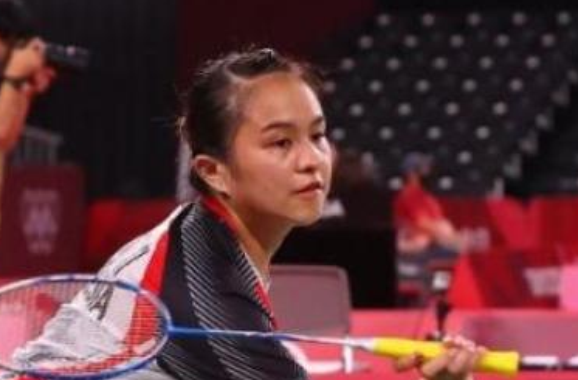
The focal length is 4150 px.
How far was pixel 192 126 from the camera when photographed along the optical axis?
5694mm

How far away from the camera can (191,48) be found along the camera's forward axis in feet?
125

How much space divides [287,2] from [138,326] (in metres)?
33.1

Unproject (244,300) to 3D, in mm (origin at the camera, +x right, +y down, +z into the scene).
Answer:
(-58, 143, 5402)

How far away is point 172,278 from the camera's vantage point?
5431 mm

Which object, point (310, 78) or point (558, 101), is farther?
point (558, 101)

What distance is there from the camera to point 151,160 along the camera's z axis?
36.5 metres

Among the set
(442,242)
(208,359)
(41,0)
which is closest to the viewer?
(208,359)

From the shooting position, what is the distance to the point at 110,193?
1451 inches

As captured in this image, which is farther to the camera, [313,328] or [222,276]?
[313,328]

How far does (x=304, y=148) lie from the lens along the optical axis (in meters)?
5.51

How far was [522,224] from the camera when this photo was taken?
26805mm

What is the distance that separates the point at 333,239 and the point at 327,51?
2183 centimetres

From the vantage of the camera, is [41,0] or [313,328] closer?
[313,328]

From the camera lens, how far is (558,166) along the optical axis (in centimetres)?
3764

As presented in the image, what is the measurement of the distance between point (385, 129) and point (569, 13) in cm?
243

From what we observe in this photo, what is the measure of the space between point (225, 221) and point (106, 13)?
3099cm

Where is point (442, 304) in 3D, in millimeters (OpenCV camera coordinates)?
(416, 311, 11262)

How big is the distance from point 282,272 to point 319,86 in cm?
663

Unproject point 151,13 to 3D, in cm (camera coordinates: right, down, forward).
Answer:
(-121, -155, 3640)

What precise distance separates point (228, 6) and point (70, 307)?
106 ft

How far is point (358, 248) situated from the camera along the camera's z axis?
1705 cm

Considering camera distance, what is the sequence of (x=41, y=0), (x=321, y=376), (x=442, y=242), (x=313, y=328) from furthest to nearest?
1. (x=41, y=0)
2. (x=442, y=242)
3. (x=313, y=328)
4. (x=321, y=376)
